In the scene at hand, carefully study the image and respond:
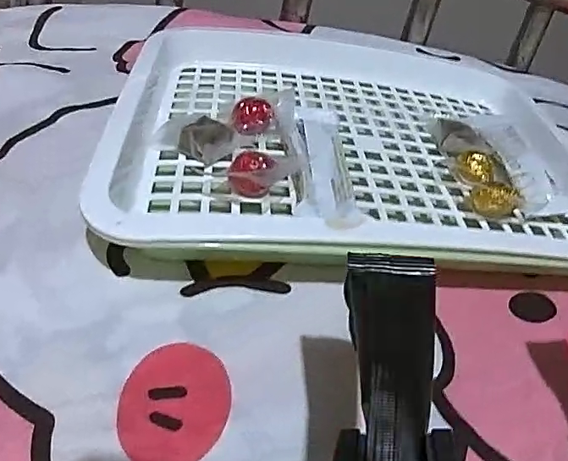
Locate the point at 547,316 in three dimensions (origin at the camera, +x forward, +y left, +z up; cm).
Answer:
(25.2, -14.1, -4.4)

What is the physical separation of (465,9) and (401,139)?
1.383 m

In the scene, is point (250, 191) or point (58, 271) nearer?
point (58, 271)

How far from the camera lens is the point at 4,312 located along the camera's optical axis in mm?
205

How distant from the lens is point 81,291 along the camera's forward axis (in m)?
0.224

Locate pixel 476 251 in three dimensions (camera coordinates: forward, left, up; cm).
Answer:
(22.9, -8.8, -0.9)

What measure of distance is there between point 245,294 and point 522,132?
286 millimetres

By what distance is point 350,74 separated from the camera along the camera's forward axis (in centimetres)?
41.8

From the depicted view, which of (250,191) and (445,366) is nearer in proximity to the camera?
(445,366)

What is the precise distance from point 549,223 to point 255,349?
209 millimetres

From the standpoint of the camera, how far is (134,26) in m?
0.462

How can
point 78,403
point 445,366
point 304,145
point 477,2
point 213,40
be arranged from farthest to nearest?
point 477,2 > point 213,40 > point 304,145 > point 445,366 > point 78,403

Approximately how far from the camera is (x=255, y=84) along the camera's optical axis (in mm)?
381

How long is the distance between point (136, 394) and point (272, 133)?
0.582 ft

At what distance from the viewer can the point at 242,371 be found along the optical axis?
20.6 centimetres

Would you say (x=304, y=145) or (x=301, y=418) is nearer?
(x=301, y=418)

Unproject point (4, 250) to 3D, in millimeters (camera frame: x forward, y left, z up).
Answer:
(230, 138, -5)

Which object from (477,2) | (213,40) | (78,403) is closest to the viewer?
(78,403)

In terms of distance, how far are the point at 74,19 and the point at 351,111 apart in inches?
11.75

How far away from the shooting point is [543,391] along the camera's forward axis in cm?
21.3

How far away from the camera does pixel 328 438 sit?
0.186 meters

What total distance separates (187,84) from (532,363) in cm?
29.7

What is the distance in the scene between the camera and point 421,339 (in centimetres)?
12.8
